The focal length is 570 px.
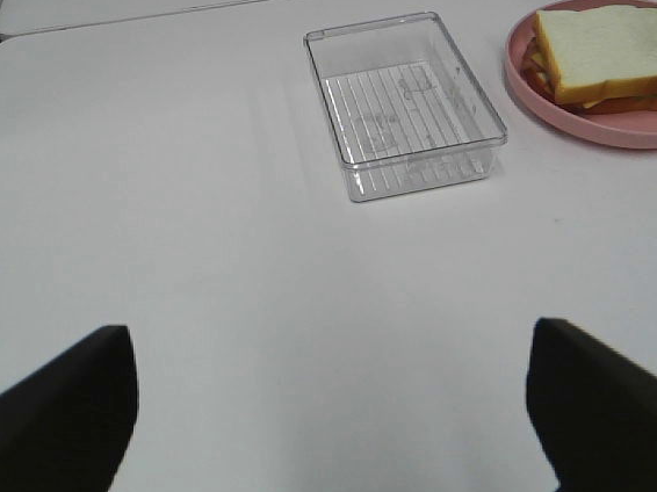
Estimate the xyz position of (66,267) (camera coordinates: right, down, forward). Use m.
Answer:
(-0.201, 0.016, 0.446)

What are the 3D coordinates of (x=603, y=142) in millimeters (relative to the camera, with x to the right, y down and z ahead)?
(232, -88, 483)

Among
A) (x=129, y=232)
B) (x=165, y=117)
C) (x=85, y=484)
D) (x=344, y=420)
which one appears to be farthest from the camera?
(x=165, y=117)

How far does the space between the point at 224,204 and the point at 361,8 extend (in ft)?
1.06

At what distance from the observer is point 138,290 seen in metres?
0.43

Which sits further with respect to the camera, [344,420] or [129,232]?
[129,232]

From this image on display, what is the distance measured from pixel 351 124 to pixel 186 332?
245 millimetres

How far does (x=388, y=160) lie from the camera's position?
0.43 meters

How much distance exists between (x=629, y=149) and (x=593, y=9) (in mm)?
146

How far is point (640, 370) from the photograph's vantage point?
95mm

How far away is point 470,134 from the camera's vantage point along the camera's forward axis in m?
0.51

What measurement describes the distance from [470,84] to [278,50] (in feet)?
0.75

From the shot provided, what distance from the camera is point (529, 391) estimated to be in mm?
123

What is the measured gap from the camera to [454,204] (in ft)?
1.53

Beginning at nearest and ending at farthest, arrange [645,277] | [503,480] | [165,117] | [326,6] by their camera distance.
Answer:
[503,480], [645,277], [165,117], [326,6]

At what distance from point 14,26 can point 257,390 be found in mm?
552

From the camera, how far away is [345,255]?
17.33 inches

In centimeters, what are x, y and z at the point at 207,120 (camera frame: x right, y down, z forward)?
(-11.6, -12.1, 54.4)

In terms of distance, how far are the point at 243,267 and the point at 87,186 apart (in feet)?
0.56

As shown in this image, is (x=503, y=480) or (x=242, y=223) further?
(x=242, y=223)

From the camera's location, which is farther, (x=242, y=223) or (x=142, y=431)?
(x=242, y=223)

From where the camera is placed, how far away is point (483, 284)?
0.42 m

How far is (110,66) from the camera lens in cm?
60.3
